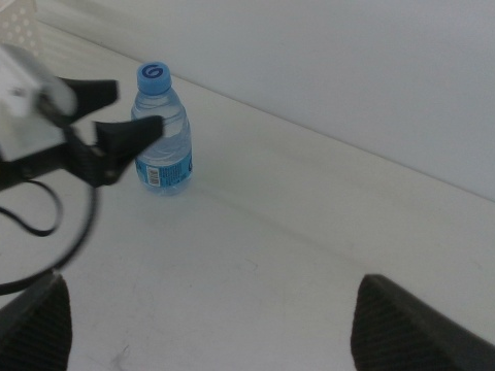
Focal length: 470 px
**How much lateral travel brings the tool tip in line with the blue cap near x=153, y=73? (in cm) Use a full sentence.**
The TCP must translate sideways to align with the blue cap near x=153, y=73, by 4.1cm left.

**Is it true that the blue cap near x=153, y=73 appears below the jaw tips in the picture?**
No.

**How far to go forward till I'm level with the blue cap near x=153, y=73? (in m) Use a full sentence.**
Along where the gripper points, the separation between its tips and the blue cap near x=153, y=73 is 0.361m.

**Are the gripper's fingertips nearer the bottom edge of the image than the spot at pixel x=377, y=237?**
Yes.

